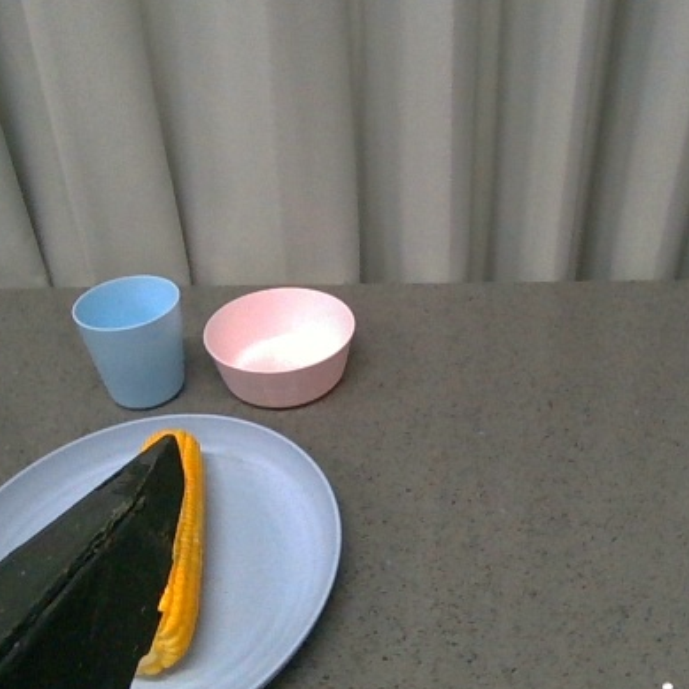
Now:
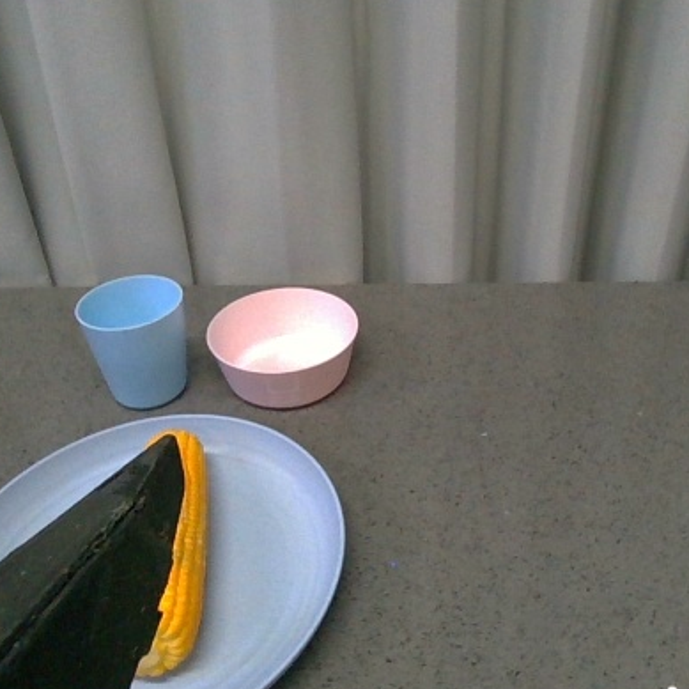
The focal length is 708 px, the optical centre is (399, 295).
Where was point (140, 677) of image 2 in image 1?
[139, 676]
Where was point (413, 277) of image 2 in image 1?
[410, 276]
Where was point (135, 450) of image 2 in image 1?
[133, 450]
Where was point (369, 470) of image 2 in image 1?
[365, 469]
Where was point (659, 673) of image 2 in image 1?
[654, 670]
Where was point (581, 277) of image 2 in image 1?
[578, 276]
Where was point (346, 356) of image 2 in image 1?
[342, 356]
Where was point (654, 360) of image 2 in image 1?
[650, 358]
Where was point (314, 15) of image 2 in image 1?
[310, 15]
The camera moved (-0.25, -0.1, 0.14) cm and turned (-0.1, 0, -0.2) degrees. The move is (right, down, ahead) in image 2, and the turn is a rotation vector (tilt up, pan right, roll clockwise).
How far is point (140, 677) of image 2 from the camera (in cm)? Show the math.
In image 1: (139, 676)
Lens distortion: small
Without the rotation = (139, 676) rotated by (0.1, 0, 0.2) degrees = (138, 673)
Shift in y = 673 - 677 = -4 px, too small to triangulate
Estimated depth ≈ 34.6 cm
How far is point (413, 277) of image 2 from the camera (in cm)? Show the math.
In image 1: (410, 276)
Lens distortion: small
Without the rotation = (410, 276) rotated by (0.1, 0, 0.2) degrees = (410, 275)
Shift in x = 410 - 413 = -3 px, too small to triangulate
Estimated depth ≈ 72.2 cm
